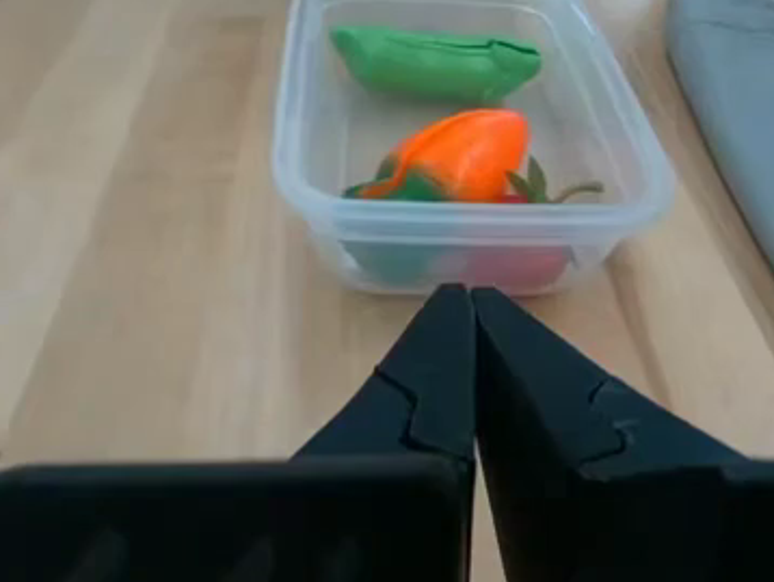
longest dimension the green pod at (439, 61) Somewhere around 9cm.
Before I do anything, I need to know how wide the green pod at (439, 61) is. It measures about 3cm.
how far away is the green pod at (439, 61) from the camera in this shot The green pod at (439, 61) sits about 31cm away.
